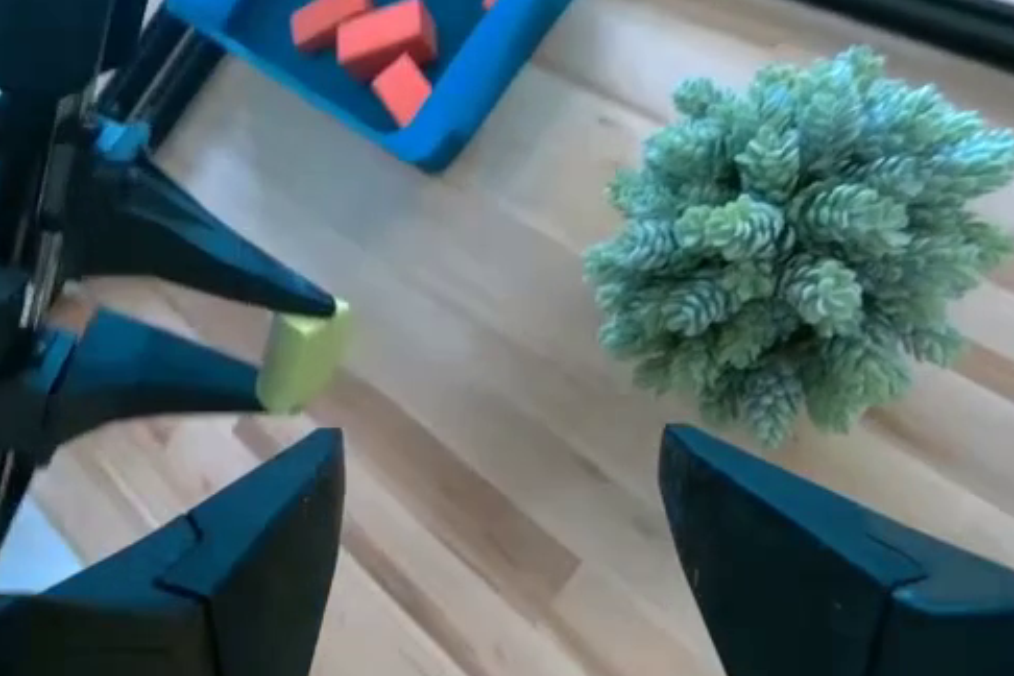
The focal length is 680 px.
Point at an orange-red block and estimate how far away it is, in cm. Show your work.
Position in the image: (393, 32)
Edge pixels: (338, 56), (433, 25)
Apparent span = √((433 − 338)² + (56 − 25)²) = 100 px
Real span ≈ 6.7 cm
Distance from the camera = focal length × real span / apparent span = 680 × 6.7 / 100 = 45.6 cm
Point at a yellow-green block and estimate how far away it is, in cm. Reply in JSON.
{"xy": [309, 339], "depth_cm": 20.6}
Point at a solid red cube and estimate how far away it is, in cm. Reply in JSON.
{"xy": [401, 86], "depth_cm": 43.0}
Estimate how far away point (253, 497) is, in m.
0.079
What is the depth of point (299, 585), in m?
0.083
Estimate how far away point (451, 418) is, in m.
0.399
